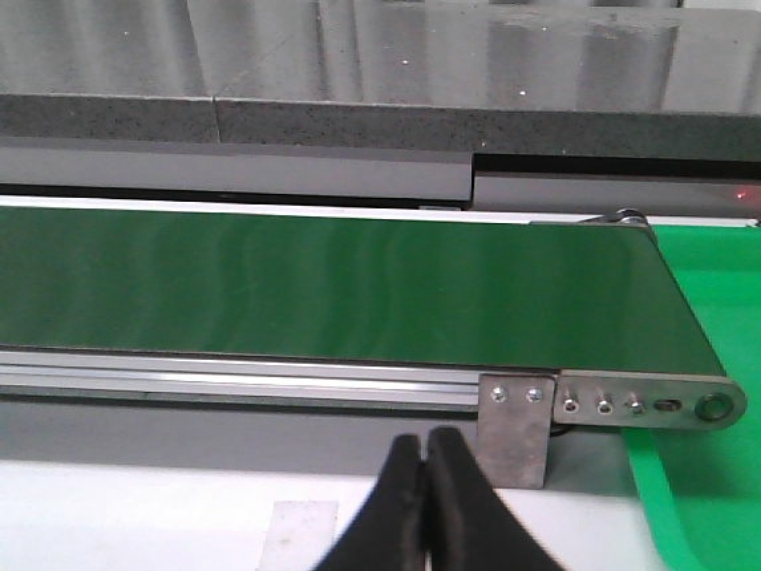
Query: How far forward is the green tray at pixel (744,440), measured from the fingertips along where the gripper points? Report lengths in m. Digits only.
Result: 0.205
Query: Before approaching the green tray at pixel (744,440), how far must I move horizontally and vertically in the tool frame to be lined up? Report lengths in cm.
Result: right 16.7, down 12.0
